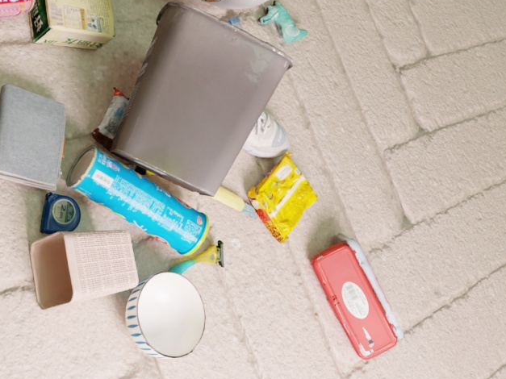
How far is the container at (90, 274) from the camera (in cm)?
97.7
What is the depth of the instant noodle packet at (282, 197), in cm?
126.8
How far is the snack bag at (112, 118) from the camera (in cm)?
111.9
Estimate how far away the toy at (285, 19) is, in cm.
142.7
